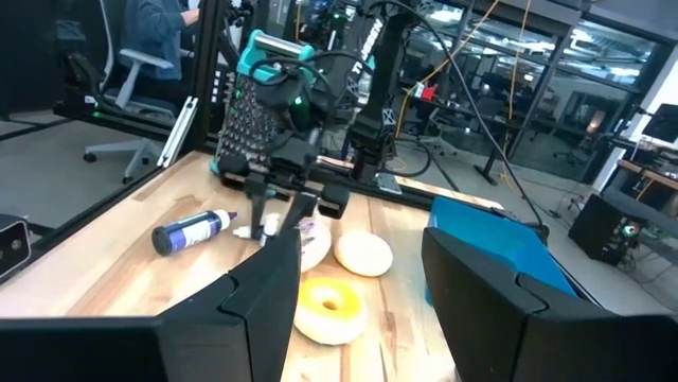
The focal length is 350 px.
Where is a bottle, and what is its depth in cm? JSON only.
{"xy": [189, 231], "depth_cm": 40.6}
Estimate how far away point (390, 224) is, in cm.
64.0
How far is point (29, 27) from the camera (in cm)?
239.2
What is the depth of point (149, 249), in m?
0.40
